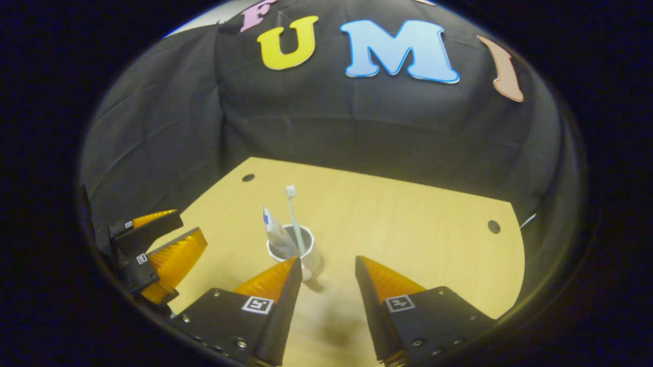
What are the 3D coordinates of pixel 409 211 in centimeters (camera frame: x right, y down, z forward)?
(20.9, 8.0, 37.8)

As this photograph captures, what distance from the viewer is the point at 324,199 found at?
17.25 inches

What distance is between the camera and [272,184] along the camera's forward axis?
0.500 meters

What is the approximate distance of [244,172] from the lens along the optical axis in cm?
57.5

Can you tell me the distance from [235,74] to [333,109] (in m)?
0.598

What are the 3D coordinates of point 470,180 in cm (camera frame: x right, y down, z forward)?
(53.1, -1.8, 44.5)

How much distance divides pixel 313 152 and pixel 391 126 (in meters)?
0.349

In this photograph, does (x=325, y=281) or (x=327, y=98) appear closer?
(x=325, y=281)

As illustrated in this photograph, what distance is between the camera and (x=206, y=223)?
36.9 centimetres

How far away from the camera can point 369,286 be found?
0.307 feet

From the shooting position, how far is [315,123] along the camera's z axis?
0.626m

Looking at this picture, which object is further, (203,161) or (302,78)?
(203,161)

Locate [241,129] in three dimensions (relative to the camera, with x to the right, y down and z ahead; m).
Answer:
(-0.459, -0.330, 0.773)

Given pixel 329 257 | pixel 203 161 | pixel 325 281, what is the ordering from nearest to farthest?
1. pixel 325 281
2. pixel 329 257
3. pixel 203 161

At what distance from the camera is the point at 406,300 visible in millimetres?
59

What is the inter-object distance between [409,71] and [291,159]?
25.99 inches

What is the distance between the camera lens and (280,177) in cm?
53.0

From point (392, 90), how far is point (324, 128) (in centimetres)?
30.4

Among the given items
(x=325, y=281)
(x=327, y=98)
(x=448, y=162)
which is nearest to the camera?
(x=325, y=281)

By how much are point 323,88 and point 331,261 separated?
2.001 ft

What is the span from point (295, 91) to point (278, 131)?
0.231 metres

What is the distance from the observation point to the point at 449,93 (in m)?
0.324

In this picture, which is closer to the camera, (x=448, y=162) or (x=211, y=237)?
(x=211, y=237)
